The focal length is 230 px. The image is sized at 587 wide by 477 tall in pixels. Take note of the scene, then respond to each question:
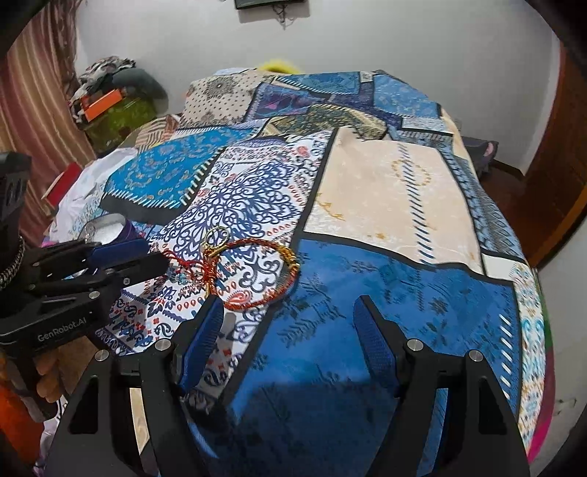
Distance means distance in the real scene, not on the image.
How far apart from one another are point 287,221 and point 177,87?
1.746m

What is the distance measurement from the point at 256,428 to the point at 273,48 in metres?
1.554

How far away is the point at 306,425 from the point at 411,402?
0.052 meters

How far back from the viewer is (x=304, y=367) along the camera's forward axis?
0.317 ft

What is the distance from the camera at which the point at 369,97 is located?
50.8 cm

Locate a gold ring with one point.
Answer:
(207, 237)

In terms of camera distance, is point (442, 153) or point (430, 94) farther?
point (430, 94)

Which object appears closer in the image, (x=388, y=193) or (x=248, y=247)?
(x=248, y=247)

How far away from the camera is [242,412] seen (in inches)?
3.04

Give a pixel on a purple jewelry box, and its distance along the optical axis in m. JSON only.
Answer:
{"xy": [128, 229], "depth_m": 0.211}

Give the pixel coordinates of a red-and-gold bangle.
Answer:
[294, 273]

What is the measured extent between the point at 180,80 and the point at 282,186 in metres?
1.681

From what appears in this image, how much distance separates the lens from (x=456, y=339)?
0.342 feet

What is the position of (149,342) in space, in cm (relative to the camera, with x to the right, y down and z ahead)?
(-8.4, 6.1, 11.2)

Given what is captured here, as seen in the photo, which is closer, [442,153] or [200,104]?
[442,153]

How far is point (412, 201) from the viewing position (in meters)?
0.204

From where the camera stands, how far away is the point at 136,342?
0.111m

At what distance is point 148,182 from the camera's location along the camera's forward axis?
303 millimetres

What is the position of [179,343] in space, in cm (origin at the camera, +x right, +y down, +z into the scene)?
(-4.0, 3.8, 7.3)

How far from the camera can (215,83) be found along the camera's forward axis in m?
0.518
